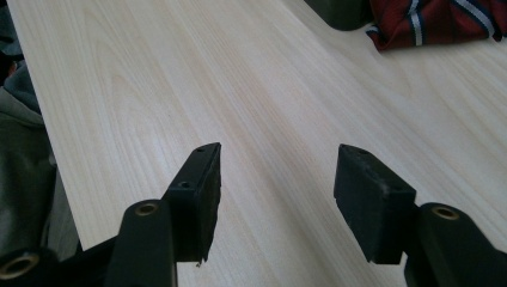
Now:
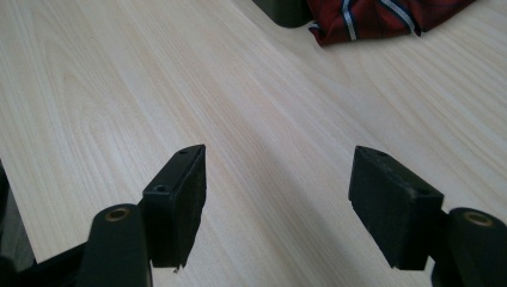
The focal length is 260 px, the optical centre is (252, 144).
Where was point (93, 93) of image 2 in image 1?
[140, 95]
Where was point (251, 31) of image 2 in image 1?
[302, 34]
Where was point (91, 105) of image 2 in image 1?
[138, 107]
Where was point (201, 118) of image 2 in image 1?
[247, 126]
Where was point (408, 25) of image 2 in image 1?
[487, 29]
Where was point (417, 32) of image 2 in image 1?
[496, 37]
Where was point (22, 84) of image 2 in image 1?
[74, 83]
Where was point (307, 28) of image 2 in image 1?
[365, 31]
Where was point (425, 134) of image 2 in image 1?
[501, 156]
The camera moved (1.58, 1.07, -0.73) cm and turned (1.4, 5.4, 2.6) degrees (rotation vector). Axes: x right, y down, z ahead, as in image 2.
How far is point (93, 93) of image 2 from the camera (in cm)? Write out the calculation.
Same point in image 1: (140, 95)
Lens distortion: small
Corrected for the turn = (140, 95) rotated by (-1.4, -5.4, -2.6) degrees = (108, 105)
Disparity in x = 108 − 93 = 15 px
Pixels from centre = 108 − 252 = -144 px
Depth = (focal length × move right − pixels from centre × move ahead) ÷ disparity = (260 × 1.58 − (-144) × (-0.73)) ÷ 15 = (410.8 − 105.12) ÷ 15 = 305.68 ÷ 15 = 20.4 cm
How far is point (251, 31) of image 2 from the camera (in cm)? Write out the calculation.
Same point in image 1: (302, 34)
Lens distortion: small
Corrected for the turn = (302, 34) rotated by (-1.4, -5.4, -2.6) degrees = (272, 41)
Disparity in x = 272 − 251 = 21 px
Pixels from centre = 272 − 252 = 20 px
Depth = (focal length × move right − pixels from centre × move ahead) ÷ disparity = (260 × 1.58 − 20 × (-0.73)) ÷ 21 = (410.8 − (-14.6)) ÷ 21 = 425.4 ÷ 21 = 20.3 cm
